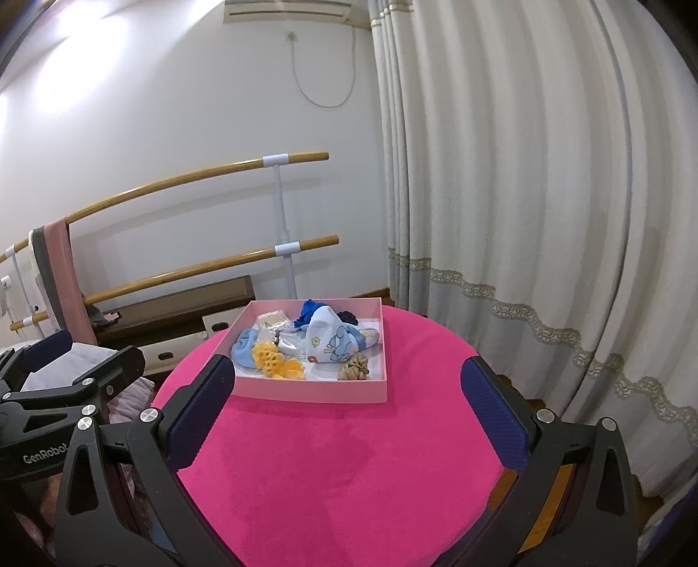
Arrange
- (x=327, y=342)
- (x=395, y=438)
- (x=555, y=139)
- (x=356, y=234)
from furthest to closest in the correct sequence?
(x=356, y=234), (x=555, y=139), (x=327, y=342), (x=395, y=438)

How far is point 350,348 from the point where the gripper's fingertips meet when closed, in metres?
0.321

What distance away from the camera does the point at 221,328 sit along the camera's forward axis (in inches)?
56.10

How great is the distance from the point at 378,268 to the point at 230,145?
1.446 meters

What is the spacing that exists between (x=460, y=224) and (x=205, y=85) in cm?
172.4

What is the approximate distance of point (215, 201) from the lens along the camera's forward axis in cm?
149.6

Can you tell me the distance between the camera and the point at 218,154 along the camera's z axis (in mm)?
1389

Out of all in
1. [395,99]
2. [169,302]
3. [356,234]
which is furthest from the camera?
[356,234]

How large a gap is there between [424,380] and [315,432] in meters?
0.187

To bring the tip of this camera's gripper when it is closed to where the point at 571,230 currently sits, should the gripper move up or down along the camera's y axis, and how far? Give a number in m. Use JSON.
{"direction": "up", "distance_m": 0.216}

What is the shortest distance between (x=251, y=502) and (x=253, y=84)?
74.11 inches

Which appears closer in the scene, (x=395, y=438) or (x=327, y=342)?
(x=395, y=438)

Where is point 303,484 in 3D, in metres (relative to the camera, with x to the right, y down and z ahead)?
(-0.048, 0.237, 0.247)

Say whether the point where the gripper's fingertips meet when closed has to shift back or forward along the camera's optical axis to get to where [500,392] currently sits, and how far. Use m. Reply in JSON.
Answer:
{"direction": "back", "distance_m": 0.049}

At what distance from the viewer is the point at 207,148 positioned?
1.338 meters

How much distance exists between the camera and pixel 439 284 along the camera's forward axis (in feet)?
4.980

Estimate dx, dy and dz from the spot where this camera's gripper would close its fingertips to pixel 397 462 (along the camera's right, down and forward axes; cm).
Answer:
(6.2, 18.2, 13.9)

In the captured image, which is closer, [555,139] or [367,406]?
[367,406]

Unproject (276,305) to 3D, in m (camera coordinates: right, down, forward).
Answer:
(-0.155, 0.052, 0.593)

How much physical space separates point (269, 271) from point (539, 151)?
1.705 metres

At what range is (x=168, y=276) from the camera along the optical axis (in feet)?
4.050

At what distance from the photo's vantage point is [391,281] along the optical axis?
6.708 ft

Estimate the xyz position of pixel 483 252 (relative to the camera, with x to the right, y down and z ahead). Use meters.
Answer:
(0.673, -0.142, 1.188)

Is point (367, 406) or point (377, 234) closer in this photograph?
point (367, 406)

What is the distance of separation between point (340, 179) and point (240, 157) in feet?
2.290

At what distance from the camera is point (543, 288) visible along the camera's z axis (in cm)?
88.5

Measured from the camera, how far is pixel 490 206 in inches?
42.65
